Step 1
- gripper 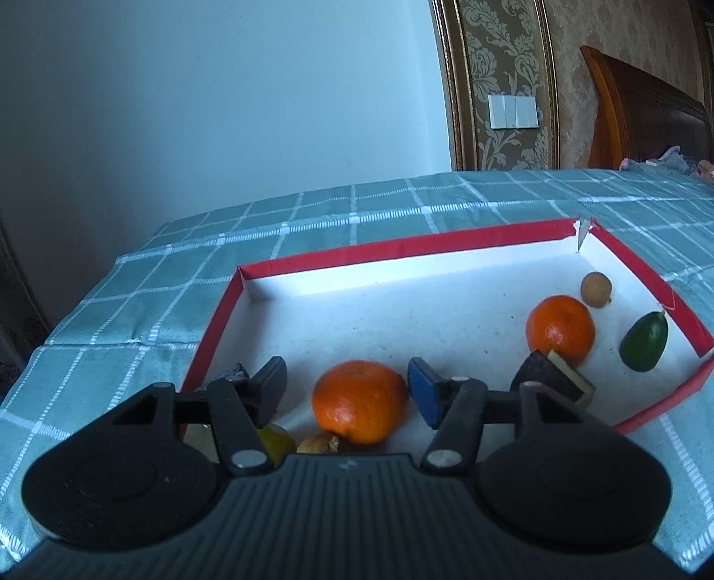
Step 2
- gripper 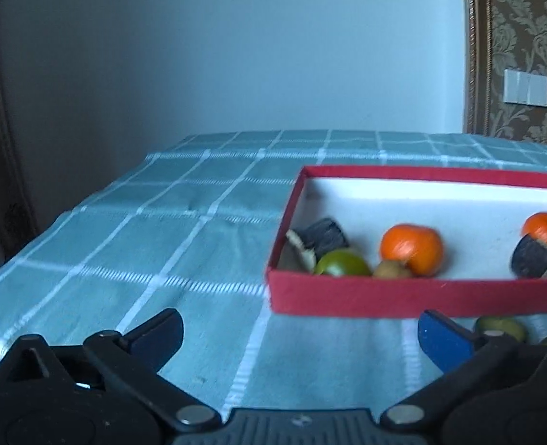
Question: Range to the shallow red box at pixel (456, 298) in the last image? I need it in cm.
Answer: 18.5 centimeters

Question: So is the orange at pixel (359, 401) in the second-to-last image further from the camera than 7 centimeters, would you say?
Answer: Yes

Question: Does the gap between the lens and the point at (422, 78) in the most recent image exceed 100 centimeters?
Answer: No

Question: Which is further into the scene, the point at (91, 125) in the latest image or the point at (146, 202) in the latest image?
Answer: The point at (91, 125) in the latest image

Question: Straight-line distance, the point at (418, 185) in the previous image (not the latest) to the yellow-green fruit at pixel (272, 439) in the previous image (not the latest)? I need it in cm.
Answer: 46.0 centimeters

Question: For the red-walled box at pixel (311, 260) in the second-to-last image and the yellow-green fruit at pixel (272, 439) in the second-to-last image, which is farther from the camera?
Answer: The red-walled box

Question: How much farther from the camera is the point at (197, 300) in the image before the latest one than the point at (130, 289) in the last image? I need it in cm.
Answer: 4.9 centimeters

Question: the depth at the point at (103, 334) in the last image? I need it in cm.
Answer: 9.5 centimeters

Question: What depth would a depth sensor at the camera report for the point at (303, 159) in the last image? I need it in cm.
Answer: 51.3 centimeters

